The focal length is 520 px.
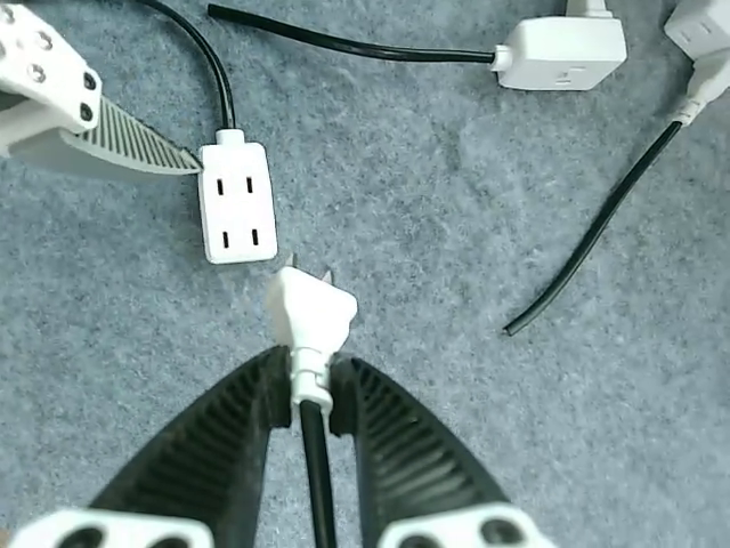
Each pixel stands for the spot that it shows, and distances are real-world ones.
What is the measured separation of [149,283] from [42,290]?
0.046 meters

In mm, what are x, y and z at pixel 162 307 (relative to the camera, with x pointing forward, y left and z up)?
(243, 91, -17)

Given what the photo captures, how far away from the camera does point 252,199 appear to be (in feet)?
0.740

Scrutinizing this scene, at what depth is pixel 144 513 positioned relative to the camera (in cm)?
7.8

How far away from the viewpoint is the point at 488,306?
25.9 cm

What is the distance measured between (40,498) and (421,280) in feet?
0.667

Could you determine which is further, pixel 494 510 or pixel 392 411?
pixel 392 411

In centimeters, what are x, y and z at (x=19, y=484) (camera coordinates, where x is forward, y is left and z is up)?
(23.5, 15.4, -9.7)

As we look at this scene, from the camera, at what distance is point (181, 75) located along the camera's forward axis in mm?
246

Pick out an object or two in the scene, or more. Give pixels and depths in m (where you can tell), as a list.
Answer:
- grey carpet [434,228]: 0.259 m
- white outlet socket [237,209]: 0.224 m
- white two-prong plug [309,312]

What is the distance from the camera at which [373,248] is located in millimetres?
255

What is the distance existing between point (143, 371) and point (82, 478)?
0.182 feet

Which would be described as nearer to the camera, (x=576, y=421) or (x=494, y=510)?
(x=494, y=510)

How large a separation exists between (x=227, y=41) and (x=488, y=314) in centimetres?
18.4

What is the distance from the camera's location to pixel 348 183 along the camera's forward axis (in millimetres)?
257

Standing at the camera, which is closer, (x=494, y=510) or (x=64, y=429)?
(x=494, y=510)

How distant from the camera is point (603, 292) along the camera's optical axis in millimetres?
271

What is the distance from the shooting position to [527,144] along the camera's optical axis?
0.875 feet
